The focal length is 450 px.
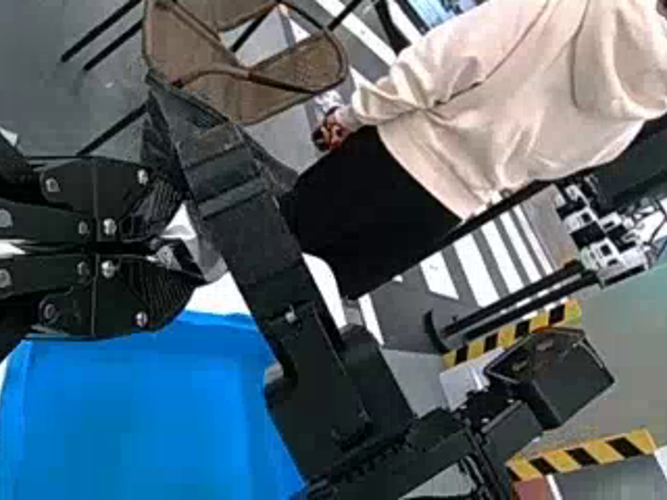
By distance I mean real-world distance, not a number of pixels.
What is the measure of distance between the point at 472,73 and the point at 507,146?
7.21 inches

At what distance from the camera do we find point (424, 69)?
3.095 ft

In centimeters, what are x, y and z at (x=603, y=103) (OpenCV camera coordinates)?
(51.2, -27.9, 84.0)

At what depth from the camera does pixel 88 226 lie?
14.1 cm

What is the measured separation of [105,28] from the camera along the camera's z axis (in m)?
1.546

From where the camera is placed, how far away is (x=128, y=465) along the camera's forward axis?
41.8cm

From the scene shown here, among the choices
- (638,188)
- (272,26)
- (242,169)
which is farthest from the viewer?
(272,26)

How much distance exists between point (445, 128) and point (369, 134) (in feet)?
0.618

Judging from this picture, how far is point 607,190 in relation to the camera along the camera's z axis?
5.150ft

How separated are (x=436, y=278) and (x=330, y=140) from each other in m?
2.189

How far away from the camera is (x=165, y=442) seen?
45.4cm

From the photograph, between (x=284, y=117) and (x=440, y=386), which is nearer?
(x=440, y=386)

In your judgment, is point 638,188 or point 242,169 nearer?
point 242,169

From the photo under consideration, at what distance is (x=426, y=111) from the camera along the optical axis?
3.283ft

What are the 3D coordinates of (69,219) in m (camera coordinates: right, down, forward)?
(-0.078, -0.009, 0.134)

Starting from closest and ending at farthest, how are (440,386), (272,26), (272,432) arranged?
(272,432)
(440,386)
(272,26)

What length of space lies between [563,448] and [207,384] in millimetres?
2091

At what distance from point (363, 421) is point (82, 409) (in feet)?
1.122

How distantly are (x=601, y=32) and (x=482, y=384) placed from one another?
1.905 m

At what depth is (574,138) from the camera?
37.26 inches

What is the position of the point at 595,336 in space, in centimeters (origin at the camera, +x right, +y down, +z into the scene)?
(122.3, 40.5, 207.8)

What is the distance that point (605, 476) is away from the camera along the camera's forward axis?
2.157 meters

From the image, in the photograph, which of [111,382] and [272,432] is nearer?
[111,382]
